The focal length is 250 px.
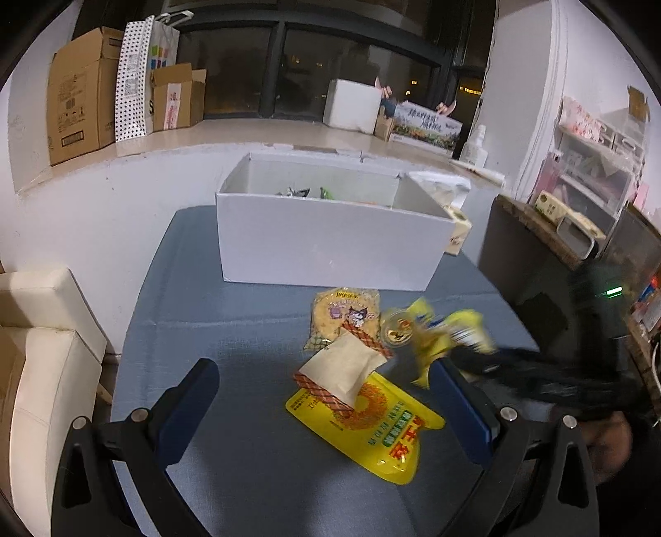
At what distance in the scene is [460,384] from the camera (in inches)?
3.27

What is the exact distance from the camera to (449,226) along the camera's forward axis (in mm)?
284

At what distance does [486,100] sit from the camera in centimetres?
59.6

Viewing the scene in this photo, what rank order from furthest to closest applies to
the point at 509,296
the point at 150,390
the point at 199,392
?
1. the point at 509,296
2. the point at 150,390
3. the point at 199,392

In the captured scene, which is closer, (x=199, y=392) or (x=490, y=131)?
(x=199, y=392)

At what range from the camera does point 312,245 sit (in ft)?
0.935

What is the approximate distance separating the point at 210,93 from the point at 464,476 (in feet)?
3.874

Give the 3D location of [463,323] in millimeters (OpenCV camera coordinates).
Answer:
(129, 34, 212)

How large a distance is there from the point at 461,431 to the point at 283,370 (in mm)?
187

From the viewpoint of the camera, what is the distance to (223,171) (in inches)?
16.62

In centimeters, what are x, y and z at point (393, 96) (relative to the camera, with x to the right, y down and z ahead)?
(28.5, -80.3, 82.3)

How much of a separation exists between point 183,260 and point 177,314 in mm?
105

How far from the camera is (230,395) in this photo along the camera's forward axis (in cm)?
20.3

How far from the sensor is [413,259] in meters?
0.314

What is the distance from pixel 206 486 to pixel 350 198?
0.471 metres

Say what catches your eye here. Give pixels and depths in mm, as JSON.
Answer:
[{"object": "beige packet", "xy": [343, 367], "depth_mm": 213}, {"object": "blue tablecloth", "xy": [230, 330], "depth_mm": 256}, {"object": "yellow pouch", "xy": [371, 421], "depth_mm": 190}, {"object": "yellow bag", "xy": [445, 334], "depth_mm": 195}, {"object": "dark shelf", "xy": [536, 230], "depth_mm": 487}, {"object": "white box", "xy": [326, 243], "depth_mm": 285}]

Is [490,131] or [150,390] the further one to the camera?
[490,131]

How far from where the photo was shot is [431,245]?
0.300 meters
